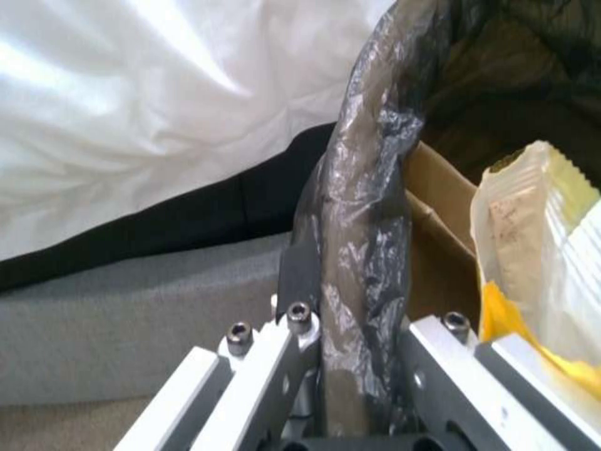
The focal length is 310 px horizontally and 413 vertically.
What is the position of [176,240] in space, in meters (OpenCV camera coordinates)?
(-0.136, 0.010, 0.338)

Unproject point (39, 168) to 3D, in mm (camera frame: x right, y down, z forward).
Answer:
(-178, -30, 207)

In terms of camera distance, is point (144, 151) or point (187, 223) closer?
point (144, 151)

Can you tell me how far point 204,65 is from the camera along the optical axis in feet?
0.68

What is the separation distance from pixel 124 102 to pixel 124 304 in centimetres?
19.1

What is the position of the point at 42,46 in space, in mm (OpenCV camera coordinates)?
(-149, -79, 175)

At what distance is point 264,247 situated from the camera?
1.152 ft

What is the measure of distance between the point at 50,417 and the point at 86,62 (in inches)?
15.74

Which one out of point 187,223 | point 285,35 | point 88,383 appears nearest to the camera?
point 285,35

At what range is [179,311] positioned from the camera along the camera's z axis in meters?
0.34

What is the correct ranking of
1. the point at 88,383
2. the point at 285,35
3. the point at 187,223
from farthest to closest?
the point at 88,383 > the point at 187,223 > the point at 285,35

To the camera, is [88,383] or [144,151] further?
[88,383]

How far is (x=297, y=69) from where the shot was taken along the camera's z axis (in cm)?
23.0

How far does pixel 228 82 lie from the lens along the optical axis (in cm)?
21.6

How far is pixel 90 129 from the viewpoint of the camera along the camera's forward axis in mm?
205

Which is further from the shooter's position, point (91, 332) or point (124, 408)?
point (124, 408)

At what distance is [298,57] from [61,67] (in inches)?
5.93

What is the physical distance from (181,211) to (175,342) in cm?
12.9

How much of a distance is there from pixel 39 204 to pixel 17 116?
0.195 ft

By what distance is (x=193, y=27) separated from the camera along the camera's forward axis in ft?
0.64

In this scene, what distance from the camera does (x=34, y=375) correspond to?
1.221 feet

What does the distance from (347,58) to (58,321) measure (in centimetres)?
35.9

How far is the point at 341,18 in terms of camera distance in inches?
8.62
